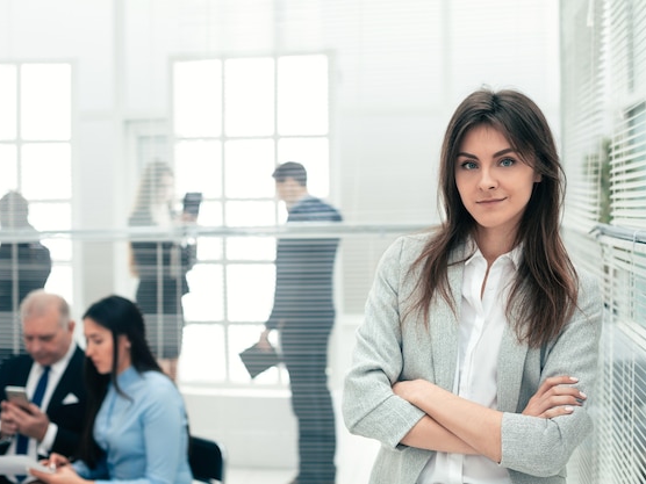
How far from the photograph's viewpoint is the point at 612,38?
6.76ft

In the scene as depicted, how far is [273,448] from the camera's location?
293cm

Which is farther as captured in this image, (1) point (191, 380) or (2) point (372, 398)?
(1) point (191, 380)

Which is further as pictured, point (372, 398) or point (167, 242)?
point (167, 242)

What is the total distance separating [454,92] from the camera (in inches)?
111

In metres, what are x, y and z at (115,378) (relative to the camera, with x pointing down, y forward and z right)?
(0.41, 2.73, -0.62)

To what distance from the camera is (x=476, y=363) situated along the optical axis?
154cm

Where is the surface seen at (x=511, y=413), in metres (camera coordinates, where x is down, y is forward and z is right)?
(0.28, 1.47, 0.31)

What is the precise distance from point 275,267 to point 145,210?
466mm

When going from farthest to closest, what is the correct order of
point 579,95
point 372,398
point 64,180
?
point 64,180, point 579,95, point 372,398

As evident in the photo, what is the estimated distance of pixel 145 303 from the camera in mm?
2935

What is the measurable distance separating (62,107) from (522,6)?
59.4 inches

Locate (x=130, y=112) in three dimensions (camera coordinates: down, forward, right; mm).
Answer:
(-419, 2923, -619)

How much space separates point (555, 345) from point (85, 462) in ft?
5.74

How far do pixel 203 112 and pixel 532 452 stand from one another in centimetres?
180

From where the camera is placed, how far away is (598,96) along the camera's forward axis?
87.3 inches

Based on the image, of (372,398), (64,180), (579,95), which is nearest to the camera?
(372,398)

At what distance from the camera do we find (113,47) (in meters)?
2.92

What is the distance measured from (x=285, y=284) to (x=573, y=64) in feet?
3.61

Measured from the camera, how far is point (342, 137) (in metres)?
2.86

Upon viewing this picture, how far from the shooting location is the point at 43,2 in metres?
2.98

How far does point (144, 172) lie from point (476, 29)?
115 cm
